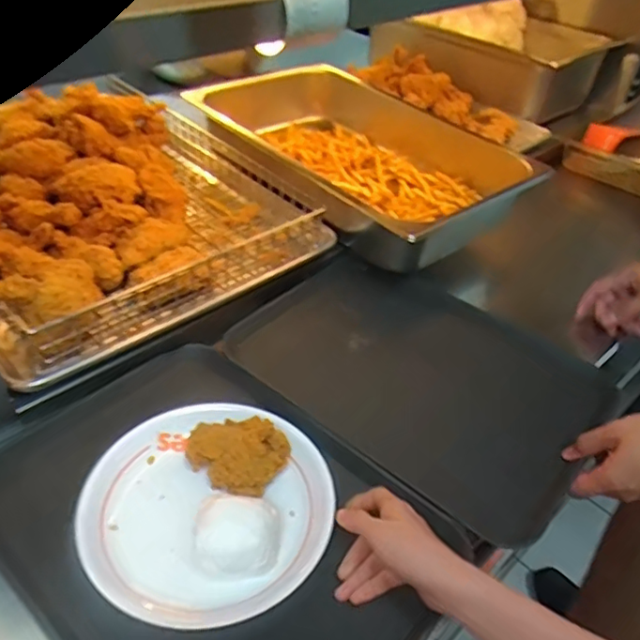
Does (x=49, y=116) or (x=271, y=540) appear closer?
(x=271, y=540)

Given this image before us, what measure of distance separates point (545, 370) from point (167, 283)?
46.5 cm

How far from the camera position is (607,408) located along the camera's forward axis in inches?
27.67

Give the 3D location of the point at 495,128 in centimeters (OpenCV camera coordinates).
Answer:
(31.7, -34.7, 106.7)

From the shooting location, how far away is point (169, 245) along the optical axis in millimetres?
740

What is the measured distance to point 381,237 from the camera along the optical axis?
76.4cm

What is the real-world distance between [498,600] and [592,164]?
3.194ft

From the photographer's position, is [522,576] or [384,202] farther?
[522,576]

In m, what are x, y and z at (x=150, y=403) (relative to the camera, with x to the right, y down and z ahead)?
(-0.189, 0.094, 0.657)

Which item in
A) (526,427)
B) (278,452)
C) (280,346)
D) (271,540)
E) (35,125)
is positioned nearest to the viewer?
(271,540)

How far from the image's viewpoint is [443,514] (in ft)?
1.82

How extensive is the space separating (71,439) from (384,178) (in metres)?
0.62

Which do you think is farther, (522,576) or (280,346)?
(522,576)

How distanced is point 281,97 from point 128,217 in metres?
0.47

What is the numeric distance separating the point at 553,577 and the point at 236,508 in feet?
4.01

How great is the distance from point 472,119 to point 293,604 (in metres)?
0.90

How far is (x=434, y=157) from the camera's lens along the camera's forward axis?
102.5 cm

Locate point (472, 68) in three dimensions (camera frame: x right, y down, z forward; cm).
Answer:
(29.7, -49.1, 115.0)

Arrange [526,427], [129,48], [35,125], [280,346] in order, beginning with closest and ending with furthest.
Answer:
[526,427], [280,346], [35,125], [129,48]

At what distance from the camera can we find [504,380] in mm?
732

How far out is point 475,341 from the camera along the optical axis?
0.74m

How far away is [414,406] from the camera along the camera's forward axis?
0.80 meters

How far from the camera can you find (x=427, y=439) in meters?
0.81
